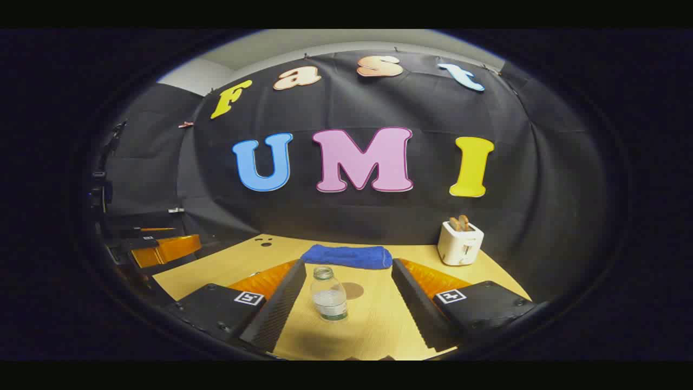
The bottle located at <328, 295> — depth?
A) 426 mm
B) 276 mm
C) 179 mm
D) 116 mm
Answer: B)
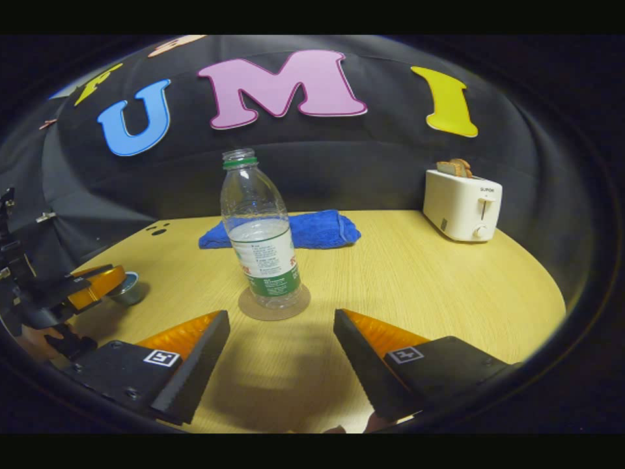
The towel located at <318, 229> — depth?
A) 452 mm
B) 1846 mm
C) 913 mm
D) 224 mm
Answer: A)
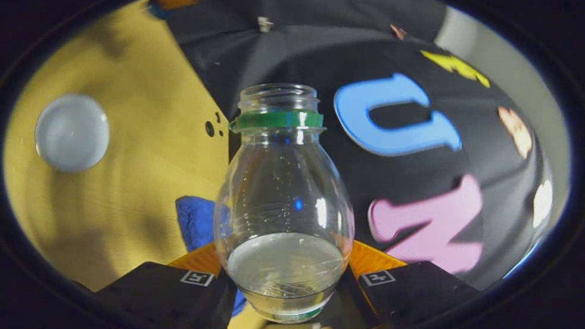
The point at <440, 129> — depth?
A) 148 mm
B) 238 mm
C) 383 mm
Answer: C)
